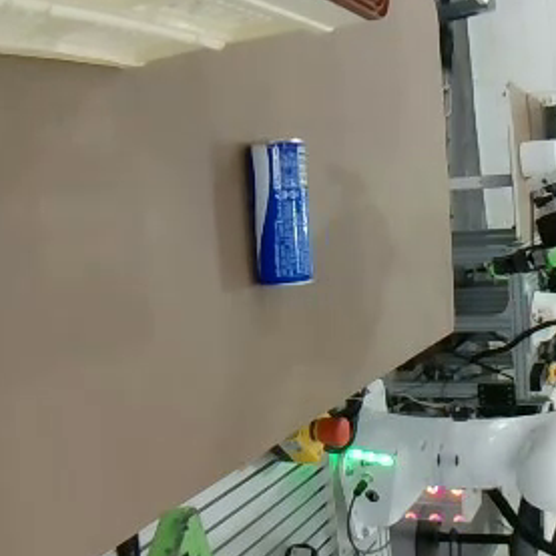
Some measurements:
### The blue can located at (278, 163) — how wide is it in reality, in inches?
2.0 inches

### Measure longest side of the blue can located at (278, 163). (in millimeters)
130 millimeters

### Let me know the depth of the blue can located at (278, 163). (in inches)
25.2 inches

